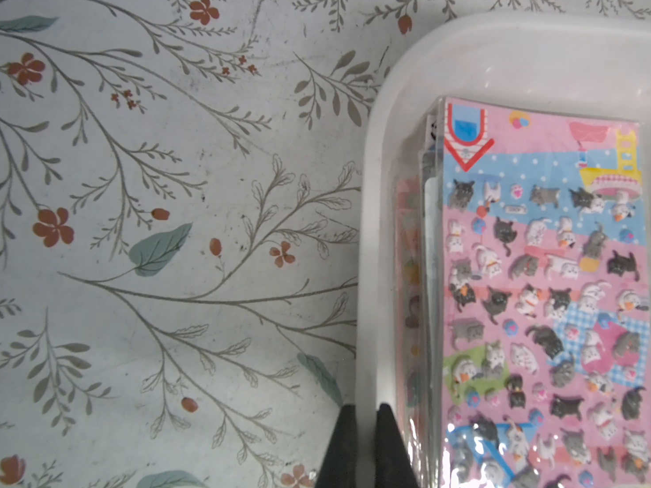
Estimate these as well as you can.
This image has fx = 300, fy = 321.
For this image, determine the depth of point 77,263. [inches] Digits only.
6.3
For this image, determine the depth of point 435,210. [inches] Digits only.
4.5
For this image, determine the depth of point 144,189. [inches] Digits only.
6.4
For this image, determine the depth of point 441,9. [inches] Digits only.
6.4
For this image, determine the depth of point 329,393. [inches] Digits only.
5.7
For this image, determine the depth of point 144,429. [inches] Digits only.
5.9
